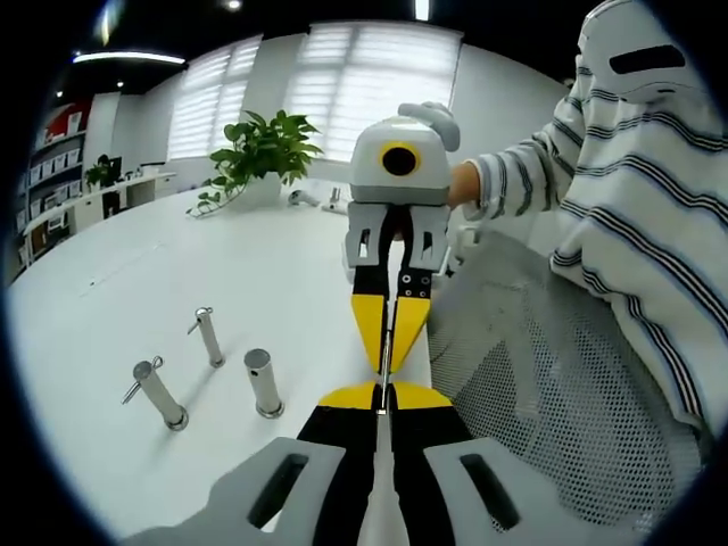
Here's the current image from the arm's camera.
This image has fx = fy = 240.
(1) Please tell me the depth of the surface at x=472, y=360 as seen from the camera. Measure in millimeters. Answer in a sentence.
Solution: From the viewpoint of this photo, the surface at x=472, y=360 is 261 millimeters away.
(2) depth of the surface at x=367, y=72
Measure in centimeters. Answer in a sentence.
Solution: From the viewpoint of this photo, the surface at x=367, y=72 is 178.7 centimeters away.
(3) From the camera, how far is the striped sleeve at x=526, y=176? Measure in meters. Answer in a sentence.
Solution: In camera coordinates, the striped sleeve at x=526, y=176 has a depth of 0.252 meters.
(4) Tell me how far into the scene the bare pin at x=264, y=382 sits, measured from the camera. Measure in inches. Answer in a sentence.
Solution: In camera coordinates, the bare pin at x=264, y=382 has a depth of 5.7 inches.
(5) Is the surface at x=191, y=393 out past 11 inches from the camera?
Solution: no
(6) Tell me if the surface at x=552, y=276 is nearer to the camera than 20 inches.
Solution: yes
